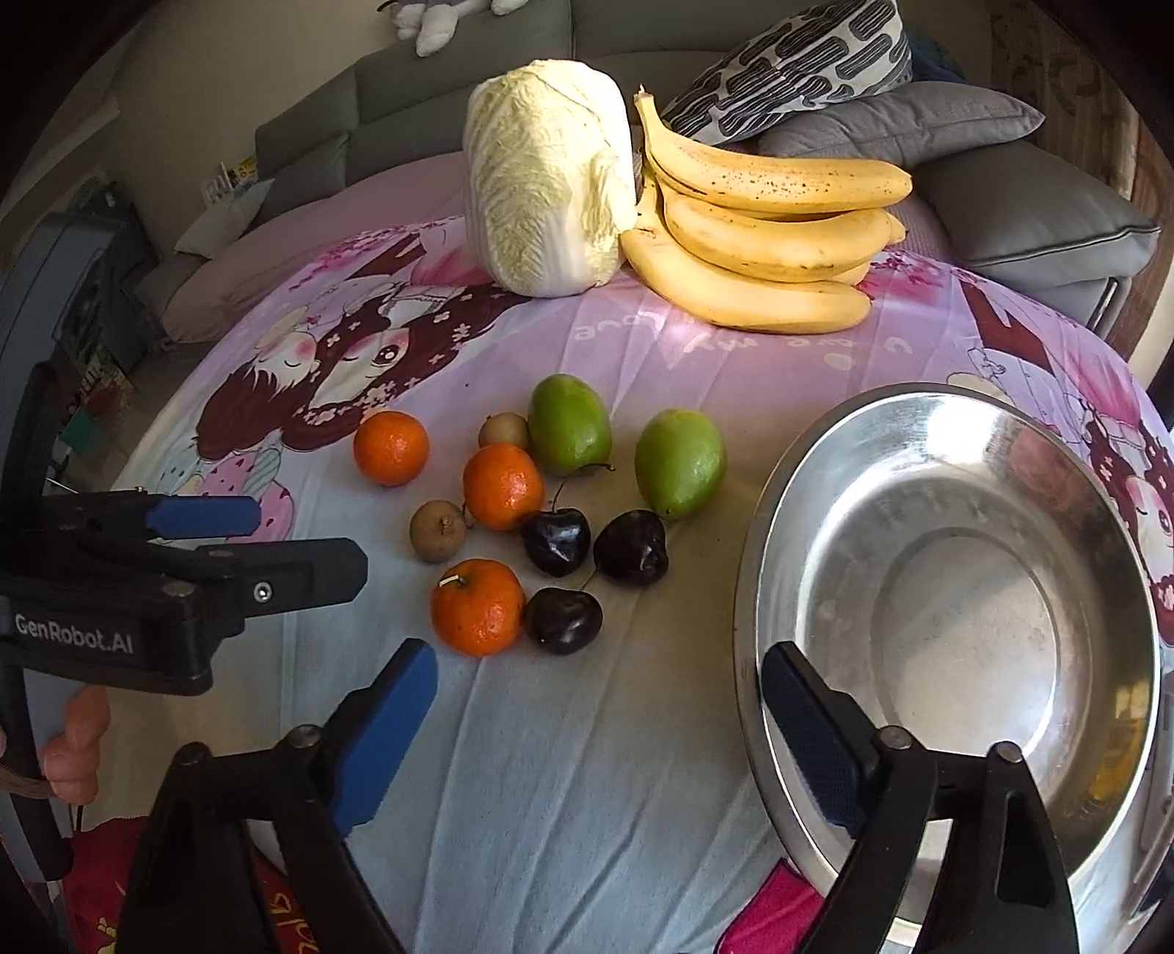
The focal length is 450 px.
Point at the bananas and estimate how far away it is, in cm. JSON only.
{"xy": [762, 228], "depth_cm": 20.7}
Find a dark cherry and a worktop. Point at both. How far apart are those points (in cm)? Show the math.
Dark cherry: pixel (563, 618), depth ≈ 15.2 cm
Worktop: pixel (587, 771), depth ≈ 13.5 cm
Offset in the image plane ≈ 5.1 cm
Depth offset = 15.2 − 13.5 = 1.7 cm
Total distance = √(offset in the image plane² + depth offset²) = √(5.1² + 1.7²) = 5.4 cm
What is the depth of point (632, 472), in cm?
20.0
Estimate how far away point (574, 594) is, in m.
0.159
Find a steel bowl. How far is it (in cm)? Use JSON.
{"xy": [946, 588], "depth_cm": 14.7}
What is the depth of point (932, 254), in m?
0.314
